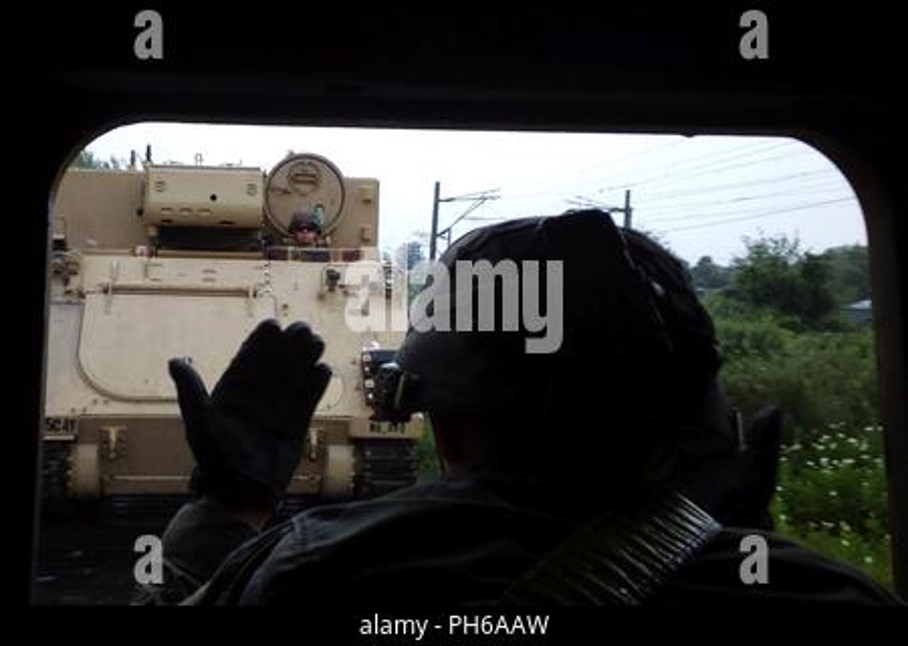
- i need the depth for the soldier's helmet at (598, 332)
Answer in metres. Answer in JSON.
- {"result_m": 1.32}
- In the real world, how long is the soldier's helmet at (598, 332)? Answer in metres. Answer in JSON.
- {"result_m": 0.27}
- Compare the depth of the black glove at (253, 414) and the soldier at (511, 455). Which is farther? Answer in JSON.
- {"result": "black glove"}
